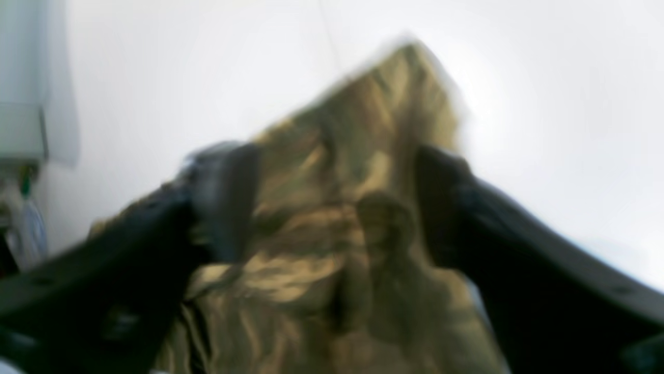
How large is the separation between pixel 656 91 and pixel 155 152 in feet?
1.344

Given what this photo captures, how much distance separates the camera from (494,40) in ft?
0.528

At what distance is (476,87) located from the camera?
166 millimetres

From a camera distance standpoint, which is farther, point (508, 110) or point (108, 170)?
point (108, 170)

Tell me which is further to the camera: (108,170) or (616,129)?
(108,170)

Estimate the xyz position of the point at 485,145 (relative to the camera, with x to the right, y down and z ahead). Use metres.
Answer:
(0.088, -0.024, 0.165)

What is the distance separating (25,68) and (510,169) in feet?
2.437

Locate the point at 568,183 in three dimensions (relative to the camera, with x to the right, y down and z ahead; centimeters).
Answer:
(12.2, -0.2, 14.7)

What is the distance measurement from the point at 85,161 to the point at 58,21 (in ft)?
0.784

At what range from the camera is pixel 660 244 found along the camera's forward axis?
131 mm

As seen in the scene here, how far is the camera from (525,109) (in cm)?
15.5

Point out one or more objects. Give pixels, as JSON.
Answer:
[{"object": "blurred cloth", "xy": [332, 270]}]

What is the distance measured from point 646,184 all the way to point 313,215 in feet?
0.552

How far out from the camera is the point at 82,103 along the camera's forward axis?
0.418 m

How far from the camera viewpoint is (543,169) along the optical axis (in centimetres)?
15.2

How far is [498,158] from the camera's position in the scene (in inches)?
6.37

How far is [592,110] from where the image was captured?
0.141m
